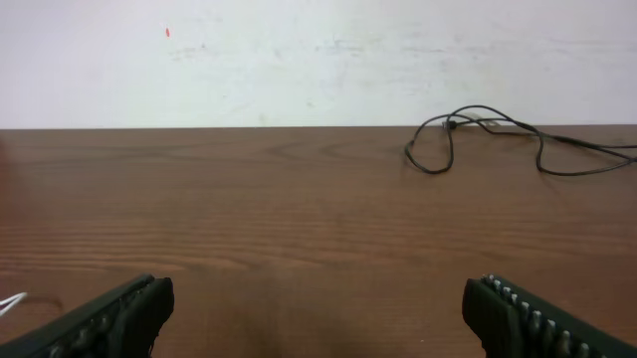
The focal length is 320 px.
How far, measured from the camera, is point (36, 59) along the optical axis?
54.1 cm

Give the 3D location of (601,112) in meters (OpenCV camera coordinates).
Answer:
(0.559, -0.133, 0.637)

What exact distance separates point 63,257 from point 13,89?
0.435 metres

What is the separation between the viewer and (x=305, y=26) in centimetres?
53.2

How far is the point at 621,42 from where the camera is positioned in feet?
1.865

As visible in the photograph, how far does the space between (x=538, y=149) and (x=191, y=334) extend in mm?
587

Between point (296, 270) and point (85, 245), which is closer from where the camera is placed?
point (296, 270)

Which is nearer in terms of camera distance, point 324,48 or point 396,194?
point 396,194

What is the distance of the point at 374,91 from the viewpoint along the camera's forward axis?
594 mm

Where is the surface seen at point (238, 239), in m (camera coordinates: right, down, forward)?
(-0.091, 0.066, 0.356)

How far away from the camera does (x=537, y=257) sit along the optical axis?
0.338 metres

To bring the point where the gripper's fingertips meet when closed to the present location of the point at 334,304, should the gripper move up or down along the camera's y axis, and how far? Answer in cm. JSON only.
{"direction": "down", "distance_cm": 7.7}

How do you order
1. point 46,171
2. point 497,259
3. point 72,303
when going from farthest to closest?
point 46,171 → point 497,259 → point 72,303

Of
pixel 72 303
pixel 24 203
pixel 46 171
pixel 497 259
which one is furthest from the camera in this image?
pixel 46 171

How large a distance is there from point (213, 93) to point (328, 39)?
8.94 inches

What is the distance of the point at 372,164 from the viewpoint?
501 mm

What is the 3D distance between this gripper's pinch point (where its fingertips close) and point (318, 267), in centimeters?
23.4

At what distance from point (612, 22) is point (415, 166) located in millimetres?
439

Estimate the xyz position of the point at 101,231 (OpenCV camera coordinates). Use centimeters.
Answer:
(-24.9, 5.8, 36.3)

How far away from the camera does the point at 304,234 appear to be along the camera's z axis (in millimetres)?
364

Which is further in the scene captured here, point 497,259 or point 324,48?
point 324,48

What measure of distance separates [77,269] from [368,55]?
19.99 inches

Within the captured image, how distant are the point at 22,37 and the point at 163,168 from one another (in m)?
0.334

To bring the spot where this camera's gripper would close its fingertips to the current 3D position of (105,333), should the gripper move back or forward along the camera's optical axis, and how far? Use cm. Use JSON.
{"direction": "back", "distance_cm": 3.0}

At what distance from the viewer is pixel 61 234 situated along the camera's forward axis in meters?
0.359

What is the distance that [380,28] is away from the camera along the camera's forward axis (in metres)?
0.539

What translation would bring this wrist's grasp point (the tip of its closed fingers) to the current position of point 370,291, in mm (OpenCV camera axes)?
(47, 70, 203)
